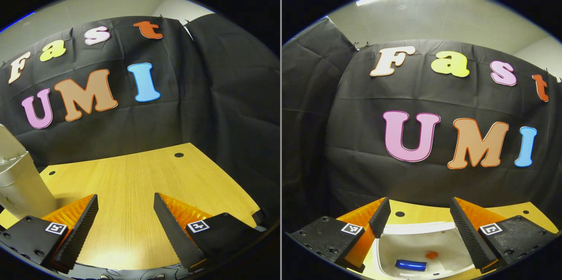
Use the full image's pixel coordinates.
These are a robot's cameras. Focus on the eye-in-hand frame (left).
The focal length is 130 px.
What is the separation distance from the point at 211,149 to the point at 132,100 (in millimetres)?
767

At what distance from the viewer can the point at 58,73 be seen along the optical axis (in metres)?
0.636

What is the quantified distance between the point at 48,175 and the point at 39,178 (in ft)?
1.384

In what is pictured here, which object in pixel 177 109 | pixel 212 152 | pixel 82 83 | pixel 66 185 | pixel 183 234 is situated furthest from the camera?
pixel 212 152

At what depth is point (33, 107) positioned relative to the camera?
66.3 centimetres

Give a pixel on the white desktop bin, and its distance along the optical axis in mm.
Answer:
(16, 189), 206 mm

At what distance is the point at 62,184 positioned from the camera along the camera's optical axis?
1.866ft

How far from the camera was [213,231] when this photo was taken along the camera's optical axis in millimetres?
54

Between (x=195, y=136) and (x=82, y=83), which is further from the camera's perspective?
(x=195, y=136)

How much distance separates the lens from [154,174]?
592 millimetres

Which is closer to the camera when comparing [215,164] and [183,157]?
[215,164]

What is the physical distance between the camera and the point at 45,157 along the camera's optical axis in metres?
0.790

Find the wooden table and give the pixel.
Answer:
(148, 175)

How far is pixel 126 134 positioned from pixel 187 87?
0.577 m

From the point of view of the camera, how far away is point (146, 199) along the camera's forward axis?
43.2 cm

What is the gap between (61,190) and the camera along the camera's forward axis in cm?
51.2

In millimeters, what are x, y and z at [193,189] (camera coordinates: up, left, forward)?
(-212, -220, 443)

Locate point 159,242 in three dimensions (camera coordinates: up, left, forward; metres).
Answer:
(-0.309, -0.069, 0.235)

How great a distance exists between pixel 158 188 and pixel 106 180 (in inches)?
10.24
